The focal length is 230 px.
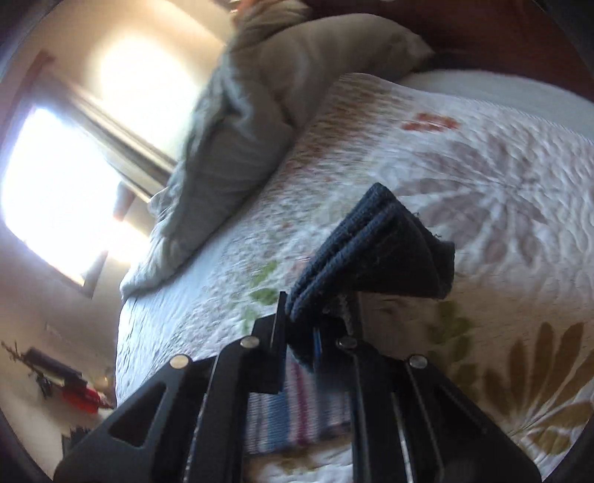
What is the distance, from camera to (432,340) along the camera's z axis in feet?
0.474

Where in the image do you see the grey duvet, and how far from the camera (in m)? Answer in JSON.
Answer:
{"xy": [237, 123], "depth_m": 0.429}

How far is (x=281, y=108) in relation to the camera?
1.349ft

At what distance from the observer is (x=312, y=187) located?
0.353 metres

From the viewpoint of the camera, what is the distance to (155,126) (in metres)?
1.276

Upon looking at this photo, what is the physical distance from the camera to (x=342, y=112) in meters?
0.364

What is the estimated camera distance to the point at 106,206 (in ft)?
4.635

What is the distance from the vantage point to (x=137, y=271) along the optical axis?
0.968 metres

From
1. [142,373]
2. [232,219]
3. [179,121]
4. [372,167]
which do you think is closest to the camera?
[372,167]

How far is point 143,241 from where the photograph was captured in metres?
1.668

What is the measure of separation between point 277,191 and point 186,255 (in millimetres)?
463

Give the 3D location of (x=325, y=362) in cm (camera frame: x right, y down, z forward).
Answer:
(0.9, 3.9, 6.8)

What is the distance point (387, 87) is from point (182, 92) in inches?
65.37

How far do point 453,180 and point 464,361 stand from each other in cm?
17.5

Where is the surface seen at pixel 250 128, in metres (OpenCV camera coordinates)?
(-0.099, -0.239, 0.424)

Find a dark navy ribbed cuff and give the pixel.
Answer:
(375, 245)

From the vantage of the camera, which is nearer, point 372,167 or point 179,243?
point 372,167

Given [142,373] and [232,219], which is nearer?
[232,219]

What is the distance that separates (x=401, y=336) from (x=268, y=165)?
0.429 metres
